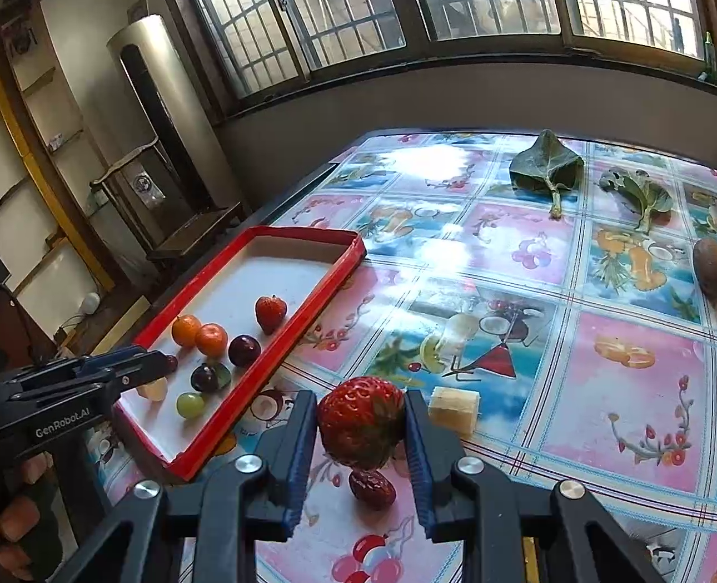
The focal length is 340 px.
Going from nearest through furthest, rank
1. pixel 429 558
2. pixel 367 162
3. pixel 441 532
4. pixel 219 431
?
pixel 441 532
pixel 429 558
pixel 219 431
pixel 367 162

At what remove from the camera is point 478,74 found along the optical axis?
1011mm

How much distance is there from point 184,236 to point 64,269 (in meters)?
0.892

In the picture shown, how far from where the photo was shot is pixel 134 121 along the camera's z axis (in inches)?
58.65

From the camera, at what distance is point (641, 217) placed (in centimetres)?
28.9

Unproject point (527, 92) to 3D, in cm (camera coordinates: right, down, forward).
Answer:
(59.3, -71.6, 95.7)

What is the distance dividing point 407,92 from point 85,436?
144.0cm

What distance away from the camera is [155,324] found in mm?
366

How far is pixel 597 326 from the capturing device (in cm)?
21.8

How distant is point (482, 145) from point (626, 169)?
0.235 meters

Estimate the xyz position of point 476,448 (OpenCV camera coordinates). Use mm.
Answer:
(74, 96, 187)

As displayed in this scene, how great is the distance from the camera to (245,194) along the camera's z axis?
2.157 m

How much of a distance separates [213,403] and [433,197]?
358mm

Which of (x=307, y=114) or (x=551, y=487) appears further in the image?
(x=307, y=114)

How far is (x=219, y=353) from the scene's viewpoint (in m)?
0.308

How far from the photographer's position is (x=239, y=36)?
158.3 centimetres

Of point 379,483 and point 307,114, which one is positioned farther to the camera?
point 307,114

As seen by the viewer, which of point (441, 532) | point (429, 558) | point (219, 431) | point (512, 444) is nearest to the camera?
point (441, 532)

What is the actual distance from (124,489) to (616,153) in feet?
2.401

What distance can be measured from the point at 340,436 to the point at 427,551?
120 millimetres

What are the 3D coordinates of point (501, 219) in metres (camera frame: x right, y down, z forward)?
(0.159, -0.083, 0.355)

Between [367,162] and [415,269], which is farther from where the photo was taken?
[367,162]

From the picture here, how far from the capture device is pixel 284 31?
1.321m
